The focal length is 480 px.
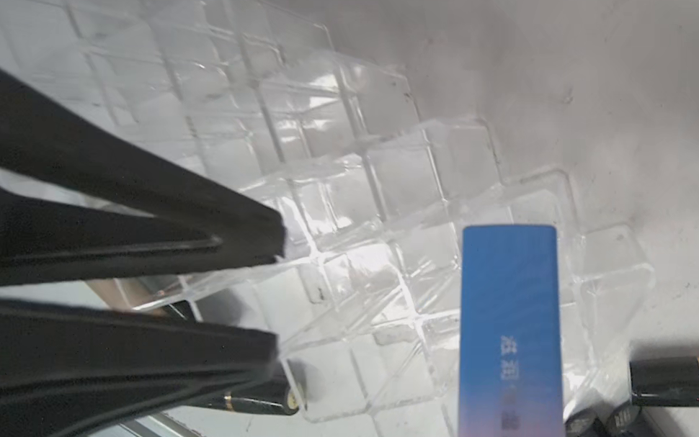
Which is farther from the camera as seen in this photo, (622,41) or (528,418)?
(622,41)

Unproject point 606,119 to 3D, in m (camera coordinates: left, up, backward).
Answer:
(-0.102, 0.038, -0.178)

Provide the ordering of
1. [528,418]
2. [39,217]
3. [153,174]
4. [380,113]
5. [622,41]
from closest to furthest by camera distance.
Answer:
[528,418]
[153,174]
[39,217]
[622,41]
[380,113]

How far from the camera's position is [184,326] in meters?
0.103

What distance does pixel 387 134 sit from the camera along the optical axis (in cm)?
21.9

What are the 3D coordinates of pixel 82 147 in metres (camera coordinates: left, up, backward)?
(0.046, 0.011, -0.108)

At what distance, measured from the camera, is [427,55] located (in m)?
0.207

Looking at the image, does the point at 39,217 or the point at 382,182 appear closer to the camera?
the point at 39,217

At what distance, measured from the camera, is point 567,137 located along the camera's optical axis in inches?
7.30

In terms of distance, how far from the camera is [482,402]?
8.4 centimetres

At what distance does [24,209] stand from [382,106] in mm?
128

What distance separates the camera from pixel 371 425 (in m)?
0.253

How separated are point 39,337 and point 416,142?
153mm

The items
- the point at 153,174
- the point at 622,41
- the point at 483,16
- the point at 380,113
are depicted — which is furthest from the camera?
the point at 380,113

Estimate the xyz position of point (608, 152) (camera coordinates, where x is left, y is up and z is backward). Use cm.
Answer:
(-10.5, 2.6, -17.9)

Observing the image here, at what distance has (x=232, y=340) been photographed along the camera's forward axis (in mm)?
106

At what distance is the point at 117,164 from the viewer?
110 millimetres

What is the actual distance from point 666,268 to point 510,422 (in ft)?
0.459

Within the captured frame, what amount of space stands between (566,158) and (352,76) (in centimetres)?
9.8

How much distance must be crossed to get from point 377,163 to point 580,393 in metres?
0.135

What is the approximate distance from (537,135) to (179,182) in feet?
0.451

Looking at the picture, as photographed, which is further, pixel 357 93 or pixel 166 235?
pixel 357 93

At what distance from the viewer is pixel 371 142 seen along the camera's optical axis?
22.2cm
